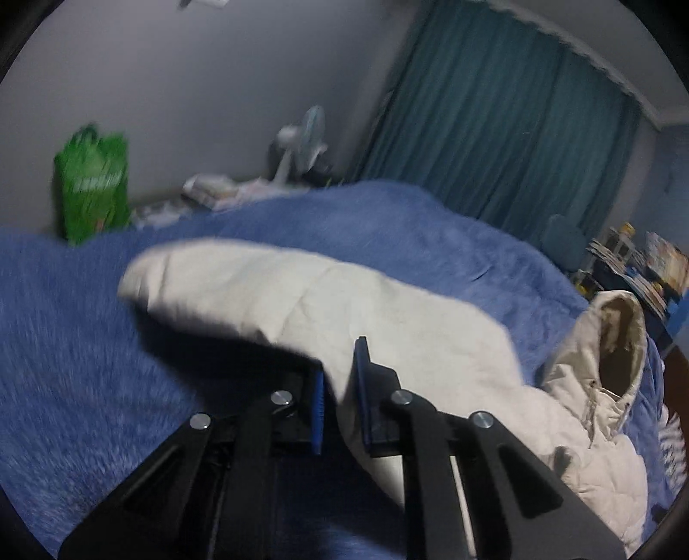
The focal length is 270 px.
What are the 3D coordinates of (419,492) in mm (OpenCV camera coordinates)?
(15, 44, 40)

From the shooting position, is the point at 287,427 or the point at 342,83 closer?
the point at 287,427

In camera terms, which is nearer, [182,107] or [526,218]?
[182,107]

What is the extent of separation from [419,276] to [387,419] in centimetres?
37.7

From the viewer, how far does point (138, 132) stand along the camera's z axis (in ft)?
2.26

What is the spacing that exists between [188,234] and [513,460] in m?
0.37

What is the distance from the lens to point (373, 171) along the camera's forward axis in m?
2.18

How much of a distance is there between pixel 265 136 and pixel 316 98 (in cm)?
48.6

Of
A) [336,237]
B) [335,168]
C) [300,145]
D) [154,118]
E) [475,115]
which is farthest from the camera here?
[335,168]

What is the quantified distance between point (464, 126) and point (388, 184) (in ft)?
5.05

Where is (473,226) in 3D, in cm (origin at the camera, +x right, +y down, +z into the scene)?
(42.2, -17.6, 78.5)

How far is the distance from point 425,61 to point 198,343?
8.160 ft

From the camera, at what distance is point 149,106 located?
25.64 inches

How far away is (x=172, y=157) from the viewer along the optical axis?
921 mm

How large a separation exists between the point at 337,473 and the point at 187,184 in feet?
4.17

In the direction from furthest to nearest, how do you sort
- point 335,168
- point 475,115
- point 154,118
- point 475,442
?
1. point 335,168
2. point 475,115
3. point 154,118
4. point 475,442

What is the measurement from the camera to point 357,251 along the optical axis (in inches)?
16.17

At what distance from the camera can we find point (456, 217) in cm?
81.2

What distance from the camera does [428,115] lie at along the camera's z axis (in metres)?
1.80

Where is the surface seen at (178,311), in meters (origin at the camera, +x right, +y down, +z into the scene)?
(-0.093, 0.017, 0.127)

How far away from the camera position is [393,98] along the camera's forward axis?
1.84 m

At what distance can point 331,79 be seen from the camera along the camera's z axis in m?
1.47

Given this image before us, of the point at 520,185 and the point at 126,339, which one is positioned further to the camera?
the point at 520,185
